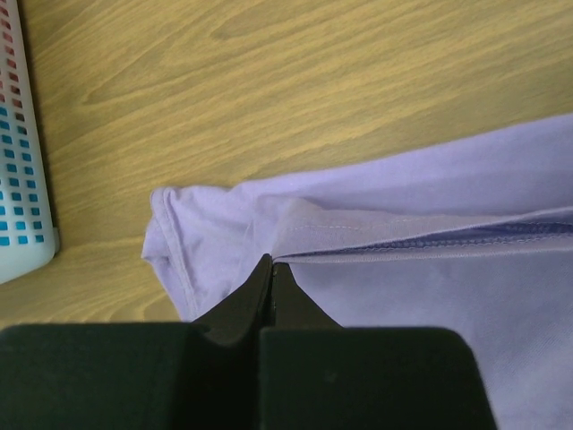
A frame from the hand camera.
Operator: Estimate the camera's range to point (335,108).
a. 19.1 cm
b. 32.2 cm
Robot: a
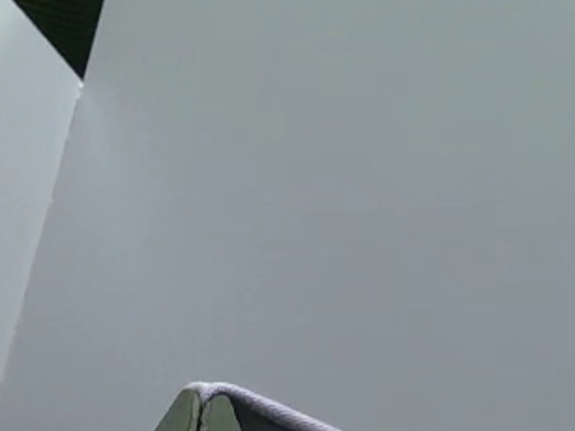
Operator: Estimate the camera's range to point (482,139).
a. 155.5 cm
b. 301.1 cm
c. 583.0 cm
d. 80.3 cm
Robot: d
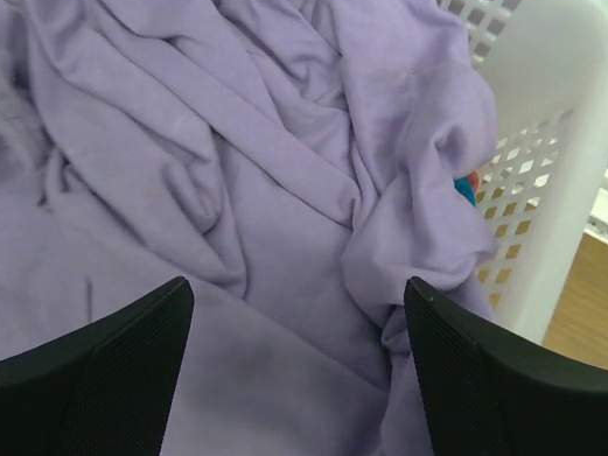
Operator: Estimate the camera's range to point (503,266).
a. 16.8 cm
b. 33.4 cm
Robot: a
